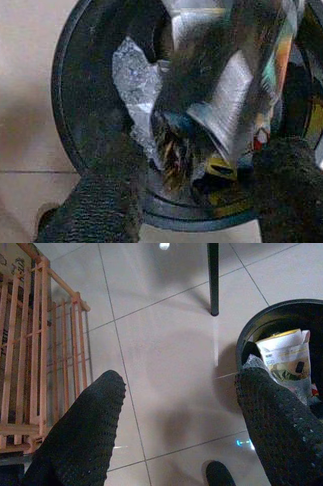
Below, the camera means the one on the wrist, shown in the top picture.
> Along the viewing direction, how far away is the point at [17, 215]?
0.675 meters
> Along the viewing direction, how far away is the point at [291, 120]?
0.460 meters
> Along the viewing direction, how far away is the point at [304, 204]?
0.073 meters
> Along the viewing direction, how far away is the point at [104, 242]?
0.066 meters
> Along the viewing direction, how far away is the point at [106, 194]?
0.073 meters
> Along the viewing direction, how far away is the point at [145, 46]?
0.477 meters
